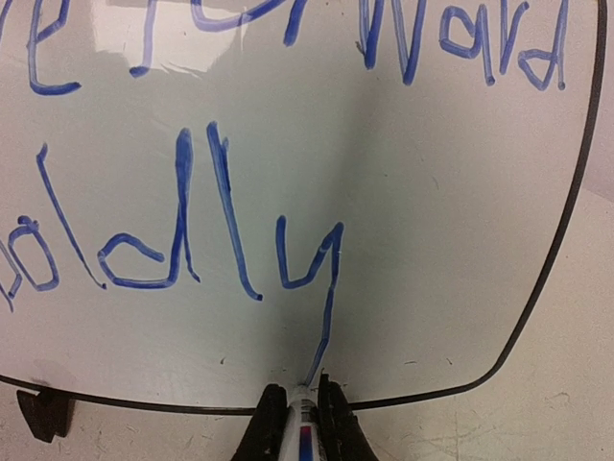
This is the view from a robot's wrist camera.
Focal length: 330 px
If I'm looking through this camera, how far away is the point at column 427, row 420?
A. 29.1 cm B. 52.7 cm C. 8.9 cm D. 16.1 cm
Answer:
D
Measure the straight-line distance from the point at column 427, row 420 to the point at column 86, row 445.
A. 76.3 cm B. 19.6 cm C. 38.7 cm D. 9.9 cm
Answer:
B
Given the point at column 506, row 442 and the point at column 345, row 422, return the one farther from the camera.
A. the point at column 345, row 422 B. the point at column 506, row 442
Answer:
B
For this image, determine the depth of the point at column 454, row 407.
A. 16.5 cm B. 30.1 cm
Answer:
A
camera to the point at column 86, row 445 distance pls
A. 13.2 cm B. 6.6 cm
Answer:
A
Could you check if the point at column 176, row 435 is closer to the camera than 6 cm?
A. Yes B. No
Answer:
B
I'd like the distance from the camera to the point at column 525, row 436.
A. 29.5 cm B. 14.9 cm
Answer:
B
